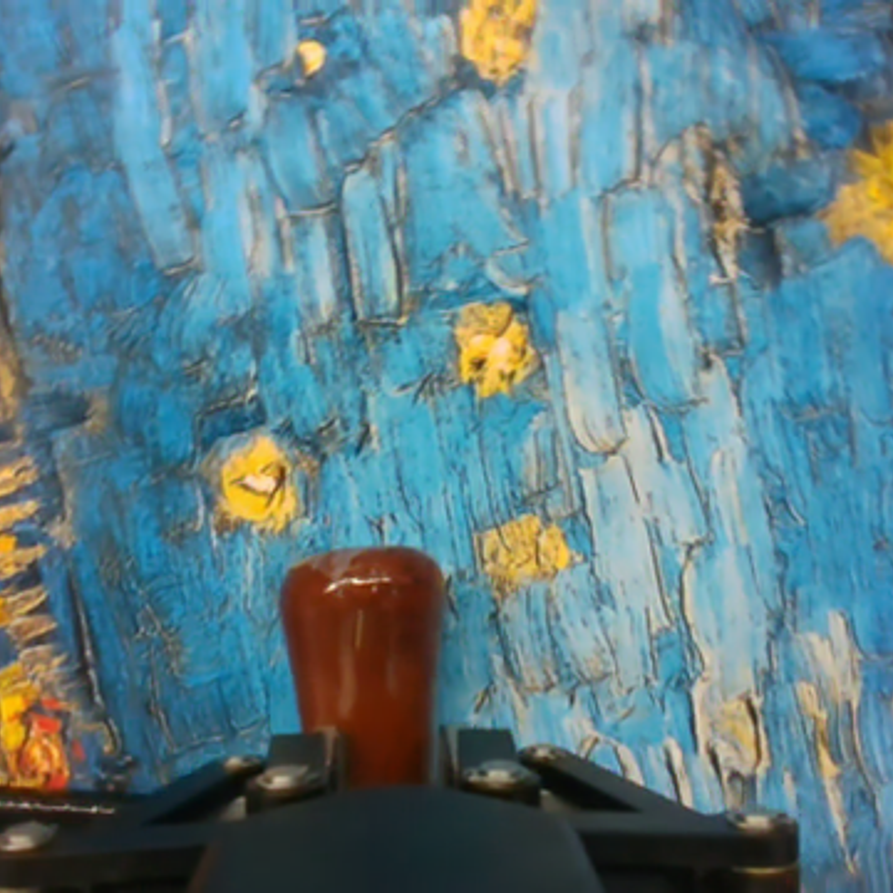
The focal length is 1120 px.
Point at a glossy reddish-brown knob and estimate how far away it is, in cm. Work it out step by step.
Position in the image: (358, 651)
Edge pixels: (292, 672), (438, 662)
Apparent size = √((438 − 292)² + (672 − 662)²) = 146 px
Actual size ≈ 3.2 cm
Depth = focal length × actual size ÷ apparent size = 1120 × 3.2 ÷ 146 = 24.5 cm
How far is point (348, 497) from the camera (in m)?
0.298
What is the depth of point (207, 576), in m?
0.302
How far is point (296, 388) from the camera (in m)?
0.297
